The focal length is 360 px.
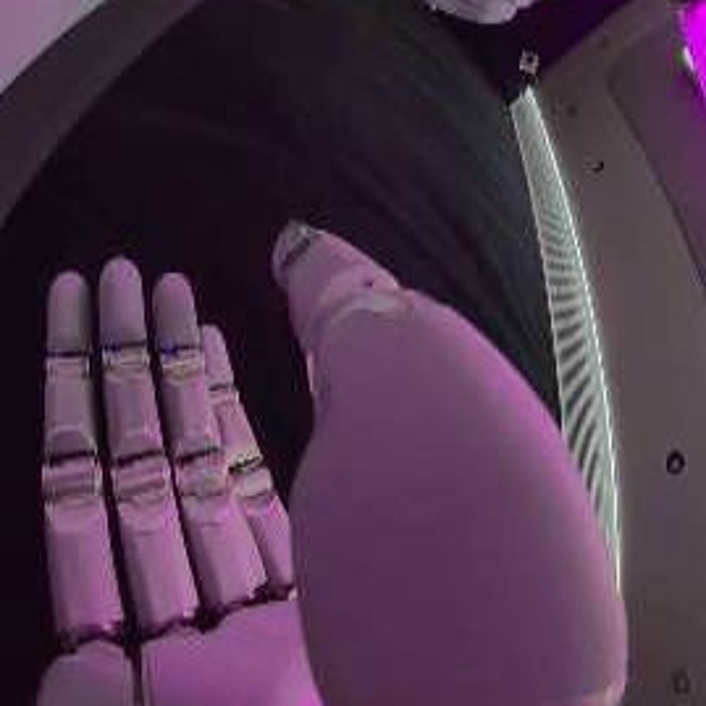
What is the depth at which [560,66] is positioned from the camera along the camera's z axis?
211.2 centimetres

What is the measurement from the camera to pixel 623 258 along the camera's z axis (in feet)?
4.91

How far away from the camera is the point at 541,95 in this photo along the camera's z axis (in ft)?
7.36

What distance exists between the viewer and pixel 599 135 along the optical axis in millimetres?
1745

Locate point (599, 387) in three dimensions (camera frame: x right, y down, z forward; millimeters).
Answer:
(1160, 105, 1445)

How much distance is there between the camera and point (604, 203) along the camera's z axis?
1.64m

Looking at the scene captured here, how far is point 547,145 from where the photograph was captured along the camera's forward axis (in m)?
2.10

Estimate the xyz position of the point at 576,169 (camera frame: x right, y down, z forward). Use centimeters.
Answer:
(137.7, -91.9, 186.4)

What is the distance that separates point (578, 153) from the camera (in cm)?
186.4

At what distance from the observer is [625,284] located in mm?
1457

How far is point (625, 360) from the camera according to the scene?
4.518 feet

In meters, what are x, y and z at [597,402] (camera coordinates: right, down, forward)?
(1.120, 0.160, 1.410)

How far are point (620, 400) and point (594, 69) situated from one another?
1.81 m
